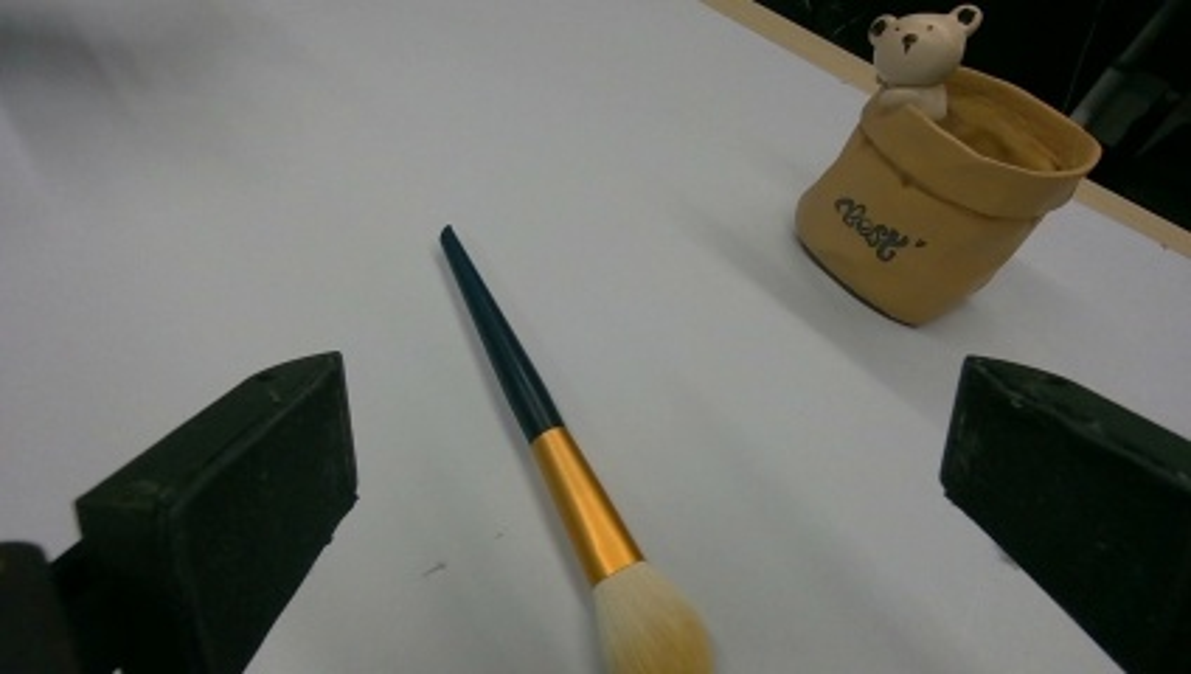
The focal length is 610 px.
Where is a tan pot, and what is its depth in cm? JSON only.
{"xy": [939, 197], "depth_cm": 21.4}
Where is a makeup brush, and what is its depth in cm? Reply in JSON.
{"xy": [554, 439], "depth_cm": 18.2}
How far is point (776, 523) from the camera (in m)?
0.186
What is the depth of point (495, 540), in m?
0.171
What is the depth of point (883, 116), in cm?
22.2
